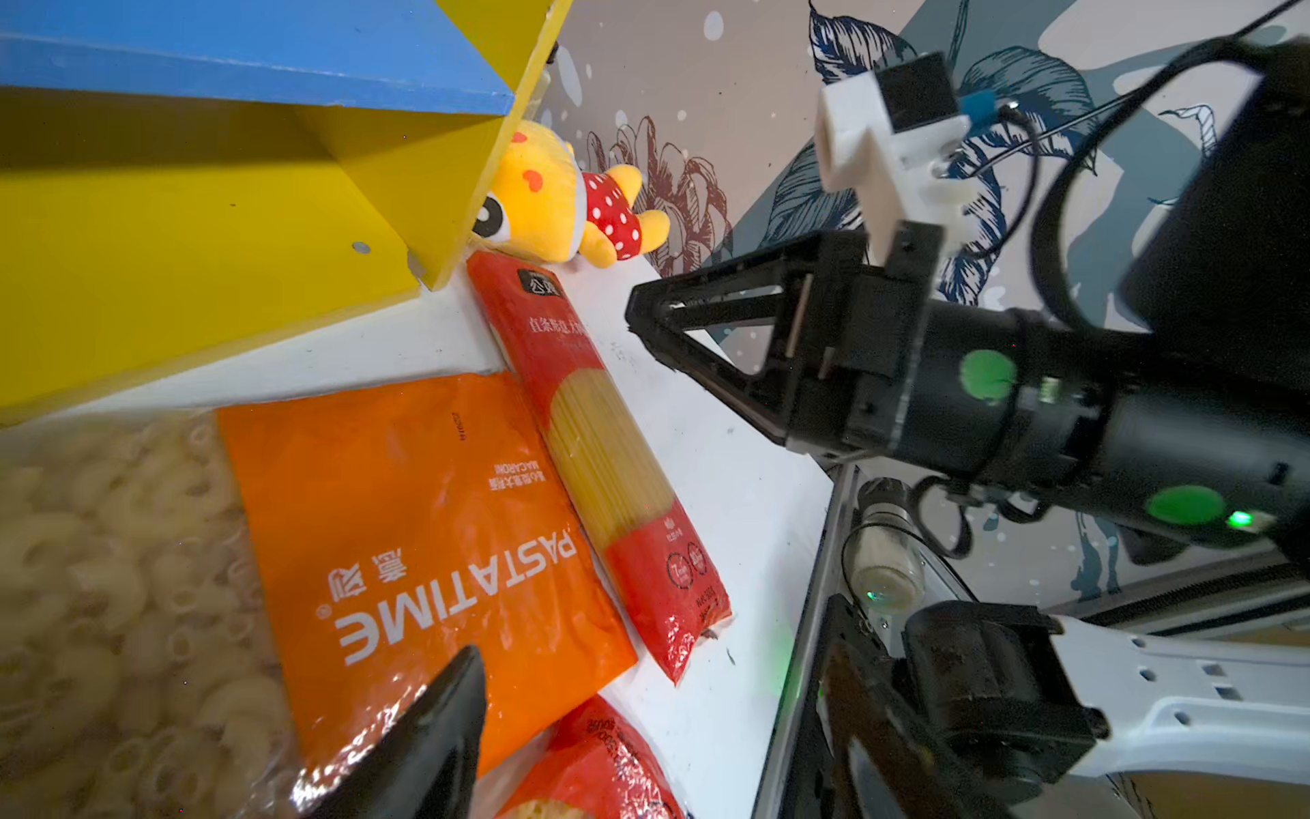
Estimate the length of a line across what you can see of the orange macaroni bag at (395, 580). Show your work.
True span ≈ 14.4 cm
Edge pixels: (267, 607), (586, 542)
Span in pixels = sqrt((586 - 267)^2 + (607 - 542)^2) = 326 px
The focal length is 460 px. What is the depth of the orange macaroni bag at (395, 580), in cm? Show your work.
Depth = focal length * true span / span in pixels = 460 * 14.4 / 326 = 20.3 cm
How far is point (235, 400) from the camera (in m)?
0.22
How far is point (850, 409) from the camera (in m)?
0.13
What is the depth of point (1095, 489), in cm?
13.7
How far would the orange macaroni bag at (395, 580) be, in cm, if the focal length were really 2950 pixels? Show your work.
Depth = focal length * true span / span in pixels = 2950 * 14.4 / 326 = 130.3 cm
